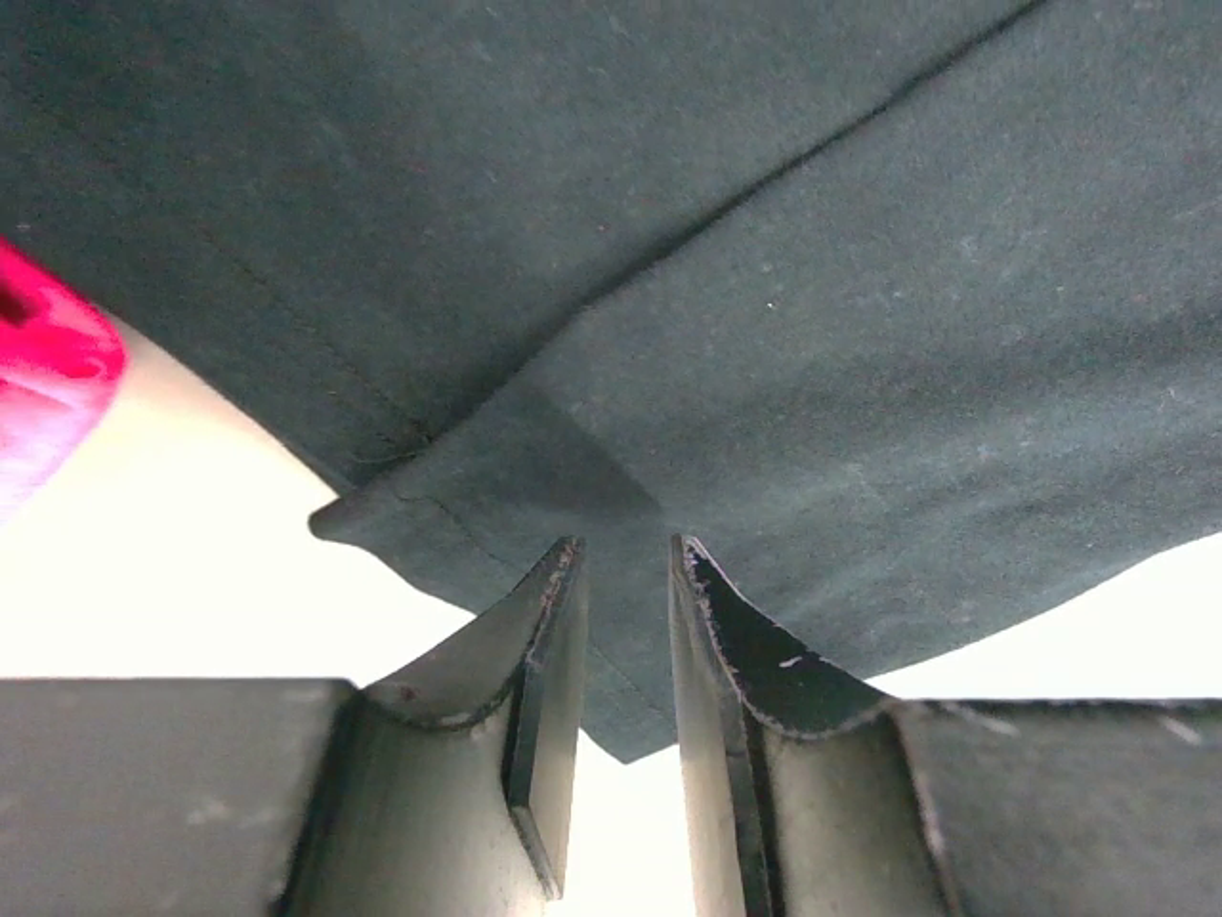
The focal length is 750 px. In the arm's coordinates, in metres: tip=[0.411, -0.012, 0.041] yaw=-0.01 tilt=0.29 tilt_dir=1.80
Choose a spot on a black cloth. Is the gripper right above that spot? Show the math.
Black cloth: at (833, 291)
Where the gripper would land: (632, 501)
Gap right in the picture ≈ 0.037 m
Gap up in the picture ≈ 0.049 m
Picture right, in the arm's axes = (cos(yaw), sin(yaw)) = (cos(-0.01), sin(-0.01)) = (1.000, -0.010)
Picture up, in the arm's axes = (-sin(yaw), cos(yaw)) = (0.010, 1.000)
Move = gap right * picture right + gap up * picture up = 0.037 * (1.000, -0.010) + 0.049 * (0.010, 1.000) = (0.037, 0.049) m
Target = tip + move = (0.411, -0.012) + (0.037, 0.049) = (0.448, 0.037) m
Distance to move = sqrt(0.037^2 + 0.049^2) = 0.061 m
Lined up (within 0.02 m)? 0.061 >= 0.02, so no
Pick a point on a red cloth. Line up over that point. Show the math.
Red cloth: at (62, 352)
Where the gripper would land: (632, 501)
Gap right in the picture ≈ -0.094 m
Gap up in the picture ≈ 0.046 m
Picture right, in the arm's axes = (cos(yaw), sin(yaw)) = (cos(-0.01), sin(-0.01)) = (1.000, -0.010)
Picture up, in the arm's axes = (-sin(yaw), cos(yaw)) = (0.010, 1.000)
Move = gap right * picture right + gap up * picture up = -0.094 * (1.000, -0.010) + 0.046 * (0.010, 1.000) = (-0.094, 0.047) m
Target = tip + move = (0.411, -0.012) + (-0.094, 0.047) = (0.317, 0.035) m
Distance to move = sqrt((-0.094)^2 + 0.047^2) = 0.105 m
Already lined up (within 0.02 m)? 0.105 >= 0.02, so no
